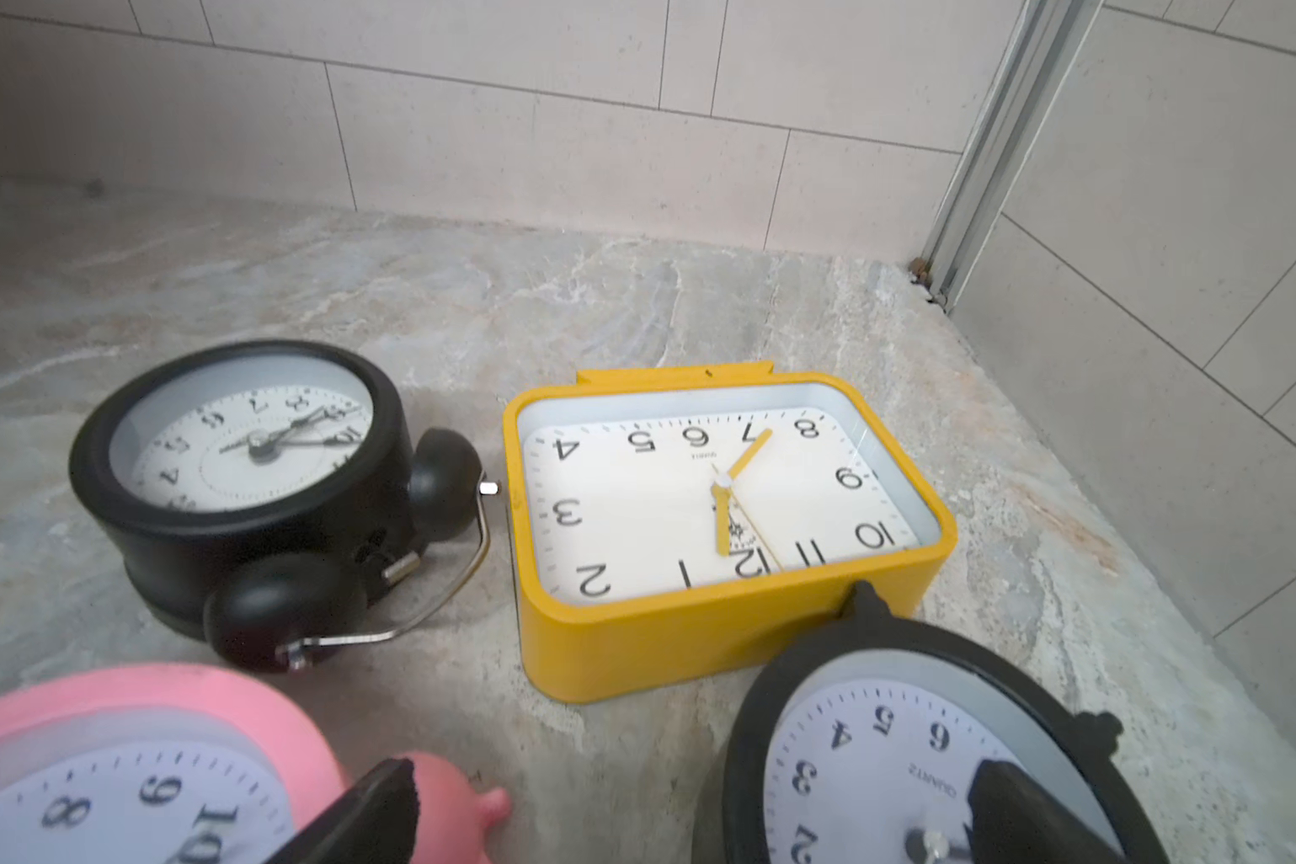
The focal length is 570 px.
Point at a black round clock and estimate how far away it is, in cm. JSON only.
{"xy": [832, 816], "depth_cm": 13.1}
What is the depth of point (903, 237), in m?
0.478
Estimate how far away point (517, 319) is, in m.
0.314
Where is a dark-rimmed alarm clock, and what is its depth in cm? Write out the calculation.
Pixel: (254, 482)
Edge pixels: (199, 351), (380, 640)
Apparent size = sqrt((380 - 199)**2 + (640 - 351)**2) = 341 px
Actual size ~ 10.3 cm
Distance from the camera = focal length * actual size / apparent size = 570 * 10.3 / 341 = 17.2 cm
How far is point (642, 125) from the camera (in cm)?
40.2
